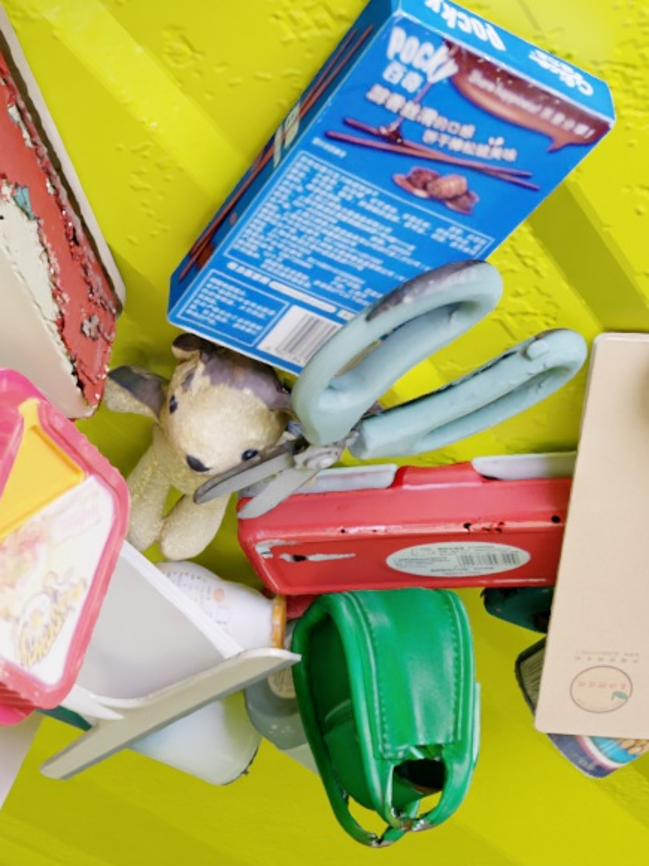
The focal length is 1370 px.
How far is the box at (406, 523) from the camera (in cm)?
66.4
